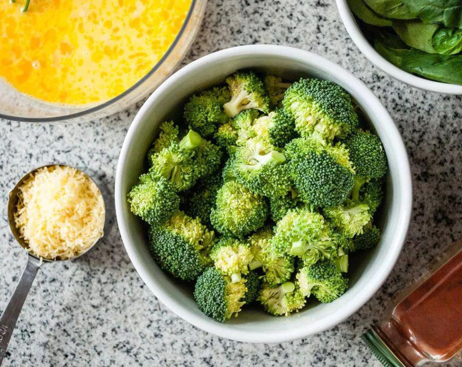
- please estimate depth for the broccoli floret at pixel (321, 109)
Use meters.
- 0.461 m or so.
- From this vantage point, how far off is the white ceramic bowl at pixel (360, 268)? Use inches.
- It's about 19.1 in away.
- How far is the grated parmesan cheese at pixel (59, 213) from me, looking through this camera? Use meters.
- It's 0.532 m away.
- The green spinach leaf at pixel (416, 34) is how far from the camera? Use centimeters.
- That's 46.0 cm.
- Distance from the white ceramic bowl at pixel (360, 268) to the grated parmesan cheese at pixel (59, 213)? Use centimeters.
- Just about 19.3 cm.
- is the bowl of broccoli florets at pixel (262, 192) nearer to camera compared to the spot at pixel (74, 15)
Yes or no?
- Yes
